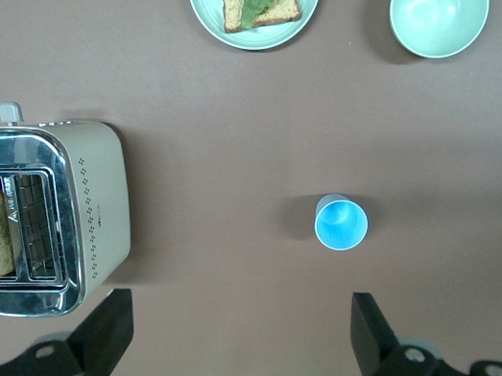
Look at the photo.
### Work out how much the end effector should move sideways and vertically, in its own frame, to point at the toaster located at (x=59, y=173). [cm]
24.4 cm to the left; 3.5 cm up

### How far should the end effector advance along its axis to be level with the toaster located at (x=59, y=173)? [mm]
293 mm

